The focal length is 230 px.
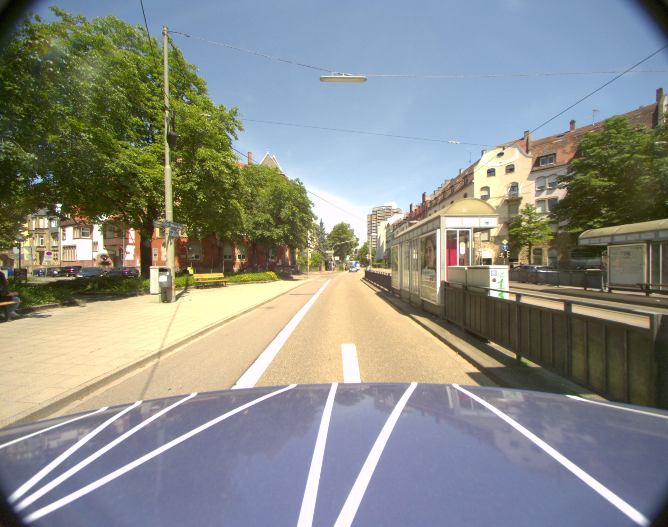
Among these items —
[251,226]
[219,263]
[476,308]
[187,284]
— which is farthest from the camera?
[219,263]

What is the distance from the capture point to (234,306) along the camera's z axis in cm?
909

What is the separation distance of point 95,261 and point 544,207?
74337 mm

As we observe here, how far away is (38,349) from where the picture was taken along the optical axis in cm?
435

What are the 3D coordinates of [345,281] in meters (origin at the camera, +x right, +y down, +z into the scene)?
(0.98, 1.50, 22.99)

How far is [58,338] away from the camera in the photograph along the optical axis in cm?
493

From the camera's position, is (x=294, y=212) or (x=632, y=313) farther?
(x=294, y=212)

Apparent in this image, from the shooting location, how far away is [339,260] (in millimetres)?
63032

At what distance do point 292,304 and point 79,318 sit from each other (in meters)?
6.30

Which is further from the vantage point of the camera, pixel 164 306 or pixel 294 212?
pixel 294 212

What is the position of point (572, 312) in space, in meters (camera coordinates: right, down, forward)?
(7.77, 1.51, 7.69)

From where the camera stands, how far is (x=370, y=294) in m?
12.7

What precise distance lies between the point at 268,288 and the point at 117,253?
44.1 metres

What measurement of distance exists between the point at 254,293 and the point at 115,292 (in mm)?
6129

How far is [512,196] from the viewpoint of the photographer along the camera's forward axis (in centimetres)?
3548

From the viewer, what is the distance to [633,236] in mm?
8617

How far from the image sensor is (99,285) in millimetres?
11343

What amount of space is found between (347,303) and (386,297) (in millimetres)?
2075

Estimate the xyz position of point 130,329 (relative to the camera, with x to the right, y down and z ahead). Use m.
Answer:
(-5.02, 1.55, 5.75)

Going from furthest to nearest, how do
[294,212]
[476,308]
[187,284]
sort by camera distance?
[294,212], [187,284], [476,308]

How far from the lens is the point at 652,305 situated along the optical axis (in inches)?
312

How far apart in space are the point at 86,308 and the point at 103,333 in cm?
393

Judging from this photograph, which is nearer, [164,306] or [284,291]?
[164,306]
